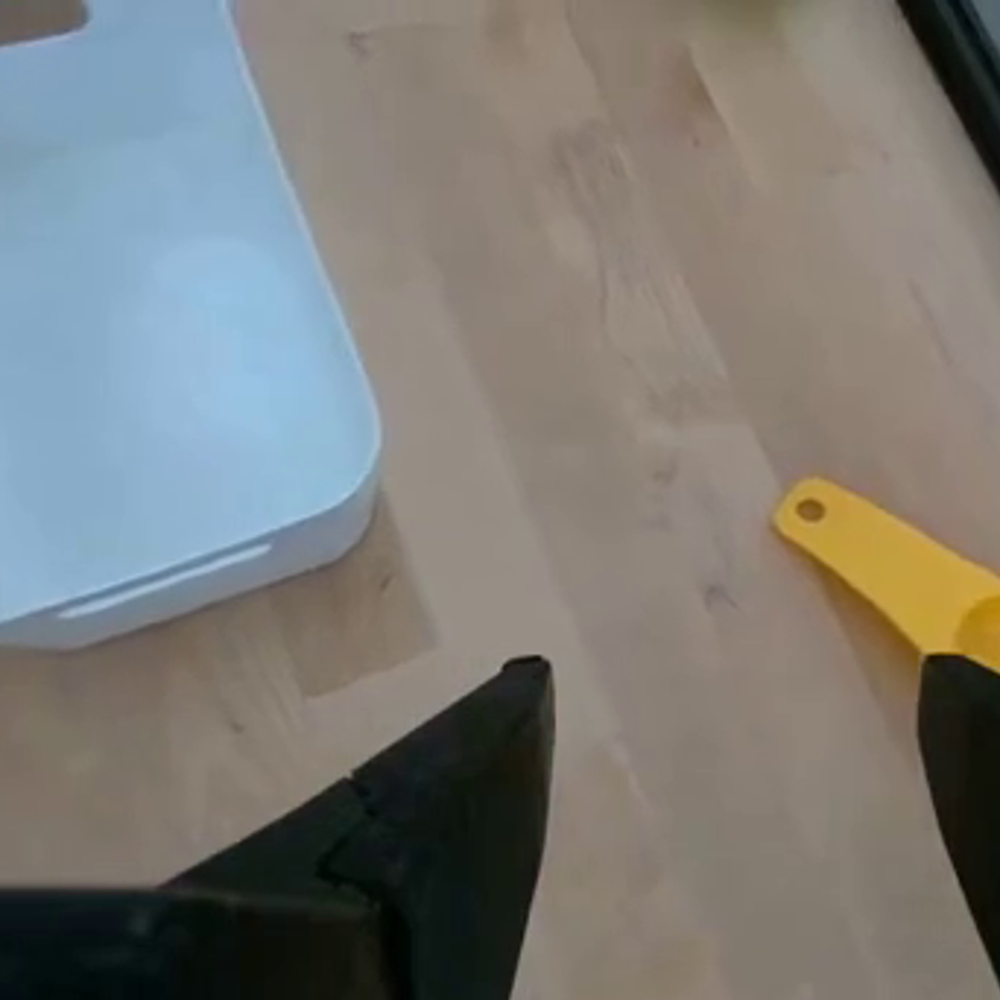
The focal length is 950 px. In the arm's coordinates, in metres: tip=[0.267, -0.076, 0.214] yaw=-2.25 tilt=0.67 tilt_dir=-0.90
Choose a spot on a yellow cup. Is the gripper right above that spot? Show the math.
Yellow cup: at (931, 597)
Where the gripper would land: (562, 775)
Offset right in the image: about 0.130 m
Offset up in the image: about 0.063 m
Image right, in the arm's axes = (cos(yaw), sin(yaw)) = (cos(-2.25), sin(-2.25)) = (-0.628, -0.778)
Image up, in the arm's axes = (-sin(yaw), cos(yaw)) = (0.778, -0.628)
Move = offset right * image right + offset up * image up = 0.130 * (-0.628, -0.778) + 0.063 * (0.778, -0.628) = (-0.033, -0.141) m
Goal = tip + move = (0.267, -0.076) + (-0.033, -0.141) = (0.234, -0.217) m
Length of the move = sqrt((-0.033)^2 + (-0.141)^2) = 0.145 m
Lined up (within 0.02 m)? 0.145 >= 0.02, so no
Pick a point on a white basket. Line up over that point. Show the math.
White basket: at (57, 352)
Where the gripper would land: (562, 775)
Offset right in the image: about -0.180 m
Offset up in the image: about 0.139 m
Image right, in the arm's axes = (cos(yaw), sin(yaw)) = (cos(-2.25), sin(-2.25)) = (-0.628, -0.778)
Image up, in the arm's axes = (-sin(yaw), cos(yaw)) = (0.778, -0.628)
Move = offset right * image right + offset up * image up = -0.180 * (-0.628, -0.778) + 0.139 * (0.778, -0.628) = (0.221, 0.053) m
Goal = tip + move = (0.267, -0.076) + (0.221, 0.053) = (0.488, -0.023) m
Length of the move = sqrt(0.221^2 + 0.053^2) = 0.227 m
Lined up before the move (within 0.02 m)? 0.227 >= 0.02, so no
